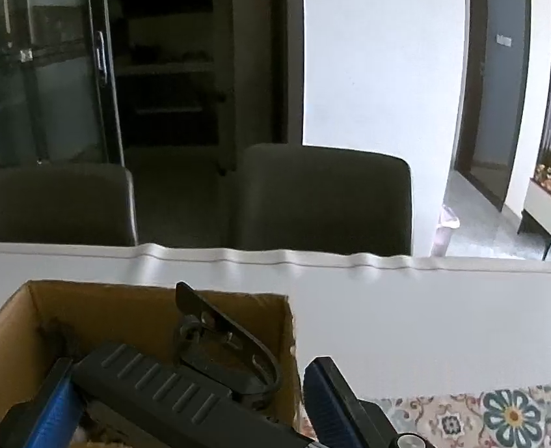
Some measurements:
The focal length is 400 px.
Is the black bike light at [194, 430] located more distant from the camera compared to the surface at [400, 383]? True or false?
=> False.
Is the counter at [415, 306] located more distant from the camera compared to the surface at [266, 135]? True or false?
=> False.
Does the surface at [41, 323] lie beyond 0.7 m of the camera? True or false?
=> False.
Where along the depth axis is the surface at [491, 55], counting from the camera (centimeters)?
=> 310.4
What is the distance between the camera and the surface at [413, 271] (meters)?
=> 0.637
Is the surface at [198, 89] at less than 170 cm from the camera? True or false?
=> False.
